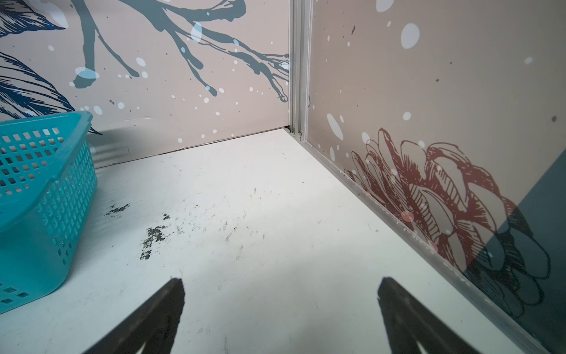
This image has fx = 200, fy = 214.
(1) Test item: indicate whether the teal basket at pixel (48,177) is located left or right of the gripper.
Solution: left
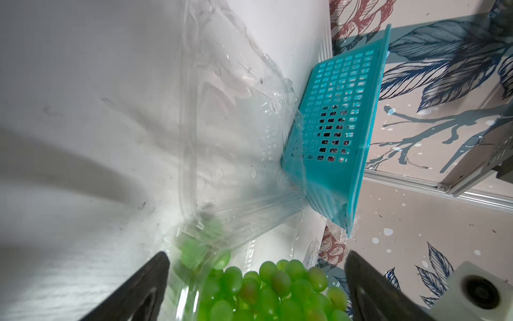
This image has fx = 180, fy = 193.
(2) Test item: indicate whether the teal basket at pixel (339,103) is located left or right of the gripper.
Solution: right
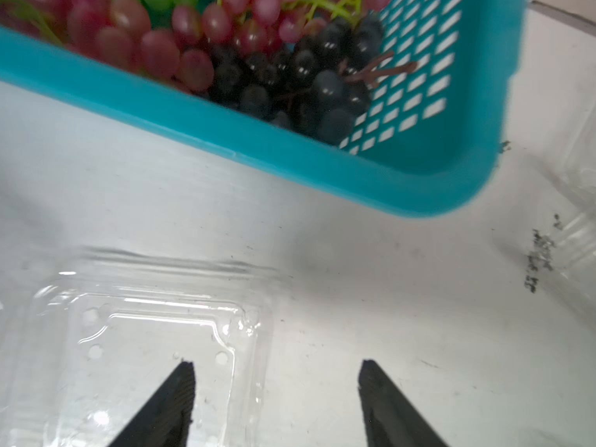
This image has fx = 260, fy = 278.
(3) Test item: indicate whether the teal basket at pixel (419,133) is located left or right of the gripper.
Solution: right
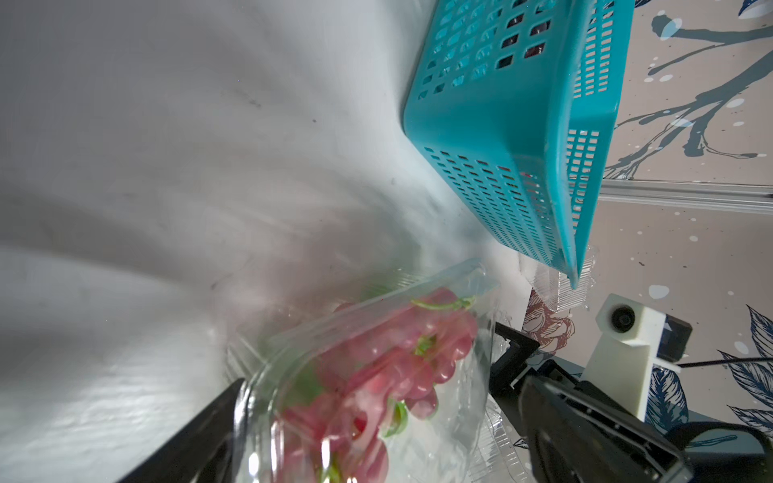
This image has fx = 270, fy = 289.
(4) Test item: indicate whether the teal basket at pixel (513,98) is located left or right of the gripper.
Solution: right
